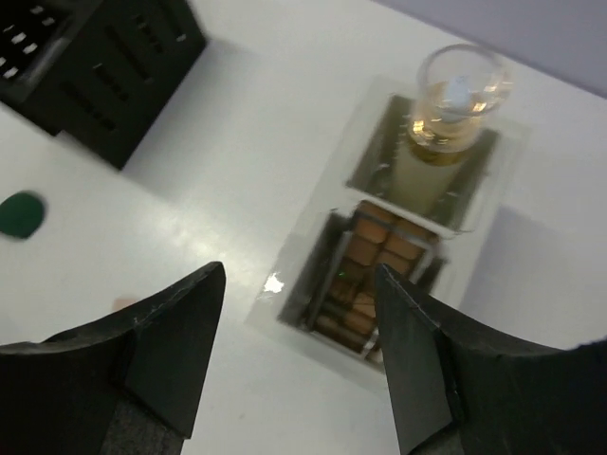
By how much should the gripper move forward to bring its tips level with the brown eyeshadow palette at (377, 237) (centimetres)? 4.9
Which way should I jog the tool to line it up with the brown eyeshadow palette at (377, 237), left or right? right
